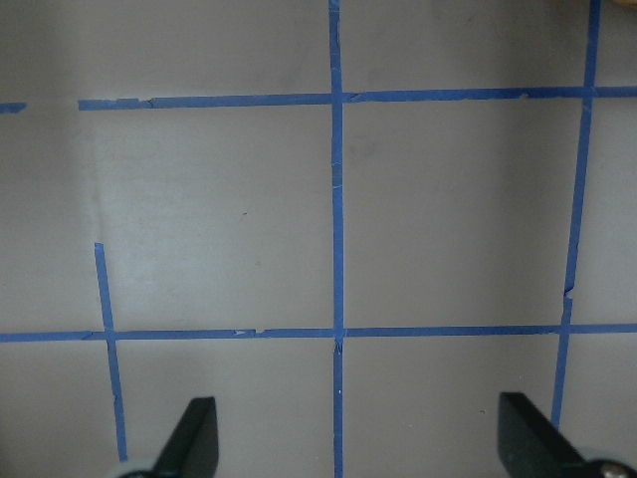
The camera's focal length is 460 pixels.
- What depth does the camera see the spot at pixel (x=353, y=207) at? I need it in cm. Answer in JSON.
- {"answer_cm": 46.2}
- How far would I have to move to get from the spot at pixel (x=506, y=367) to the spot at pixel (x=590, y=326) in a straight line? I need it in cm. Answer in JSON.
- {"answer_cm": 9.7}
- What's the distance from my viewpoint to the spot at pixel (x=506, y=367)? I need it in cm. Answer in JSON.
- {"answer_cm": 49.6}
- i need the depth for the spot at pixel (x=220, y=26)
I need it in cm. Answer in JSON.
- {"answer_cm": 42.7}
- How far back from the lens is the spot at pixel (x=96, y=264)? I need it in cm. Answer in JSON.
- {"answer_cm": 48.0}
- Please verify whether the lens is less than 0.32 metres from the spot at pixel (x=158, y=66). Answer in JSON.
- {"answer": false}
